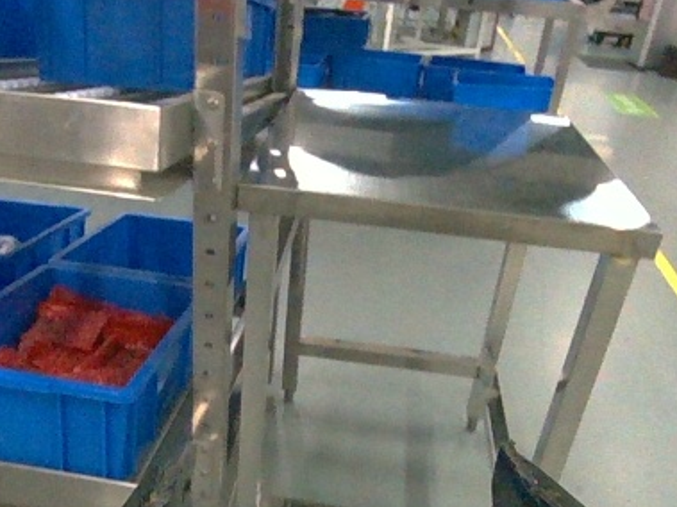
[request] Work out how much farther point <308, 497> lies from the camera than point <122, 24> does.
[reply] around 315 millimetres
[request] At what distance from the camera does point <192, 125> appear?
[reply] around 900 millimetres
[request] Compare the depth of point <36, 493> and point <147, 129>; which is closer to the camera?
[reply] point <147, 129>
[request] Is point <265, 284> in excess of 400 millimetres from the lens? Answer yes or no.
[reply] yes
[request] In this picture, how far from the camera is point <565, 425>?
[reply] around 1078 millimetres
